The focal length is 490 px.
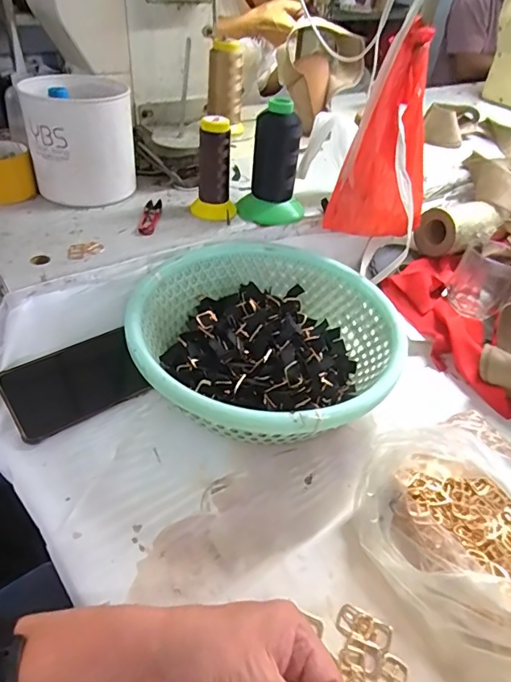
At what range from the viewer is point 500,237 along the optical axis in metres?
0.70

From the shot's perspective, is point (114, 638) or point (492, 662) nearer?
point (114, 638)

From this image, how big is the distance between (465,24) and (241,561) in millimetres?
2046

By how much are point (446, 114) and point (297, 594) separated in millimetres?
902

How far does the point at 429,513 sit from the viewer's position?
41.1 centimetres

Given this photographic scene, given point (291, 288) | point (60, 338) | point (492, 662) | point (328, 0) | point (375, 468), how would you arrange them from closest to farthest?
point (492, 662) → point (375, 468) → point (60, 338) → point (291, 288) → point (328, 0)

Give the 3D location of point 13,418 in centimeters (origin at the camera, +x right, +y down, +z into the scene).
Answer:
(-23.8, 7.6, 48.0)

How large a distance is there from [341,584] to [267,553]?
6.2 centimetres

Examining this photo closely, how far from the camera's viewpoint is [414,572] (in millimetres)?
373

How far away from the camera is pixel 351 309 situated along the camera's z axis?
1.857ft

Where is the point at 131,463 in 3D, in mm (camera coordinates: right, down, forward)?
(-114, 113, 452)

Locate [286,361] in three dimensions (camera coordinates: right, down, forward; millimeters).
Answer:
(28, 19, 448)

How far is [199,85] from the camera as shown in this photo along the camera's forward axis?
2.556 feet

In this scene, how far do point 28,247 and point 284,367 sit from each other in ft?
1.11

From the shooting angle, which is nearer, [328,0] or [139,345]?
[139,345]

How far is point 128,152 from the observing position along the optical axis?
65.9 centimetres

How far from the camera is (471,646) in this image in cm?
34.0

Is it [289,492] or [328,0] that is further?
[328,0]

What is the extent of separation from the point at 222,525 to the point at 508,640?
0.22m

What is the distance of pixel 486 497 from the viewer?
44.2 cm

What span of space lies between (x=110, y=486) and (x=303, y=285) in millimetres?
321

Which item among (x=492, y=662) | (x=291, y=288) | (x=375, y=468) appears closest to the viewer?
(x=492, y=662)

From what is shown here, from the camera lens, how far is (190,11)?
0.69 meters
